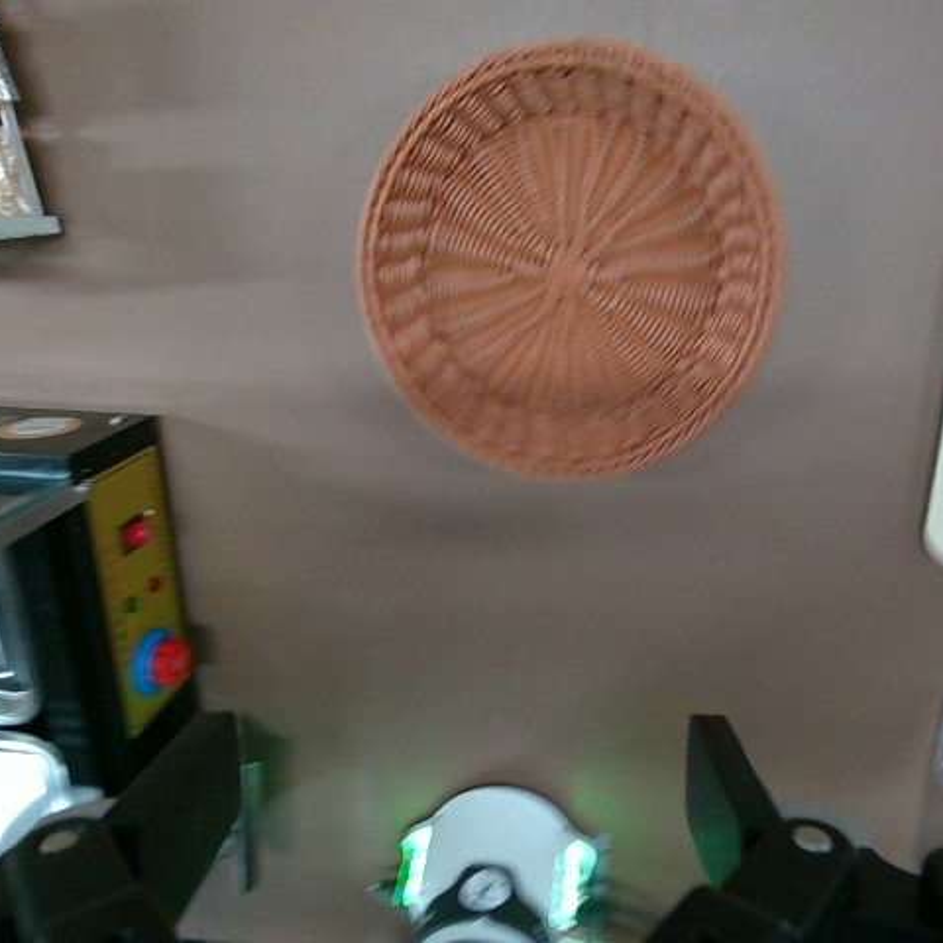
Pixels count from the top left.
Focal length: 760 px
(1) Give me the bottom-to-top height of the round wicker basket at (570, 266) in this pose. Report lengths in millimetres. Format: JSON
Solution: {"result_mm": 59}
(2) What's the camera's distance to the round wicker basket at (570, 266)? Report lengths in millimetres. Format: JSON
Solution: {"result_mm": 558}
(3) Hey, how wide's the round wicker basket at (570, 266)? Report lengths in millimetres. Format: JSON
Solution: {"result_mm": 287}
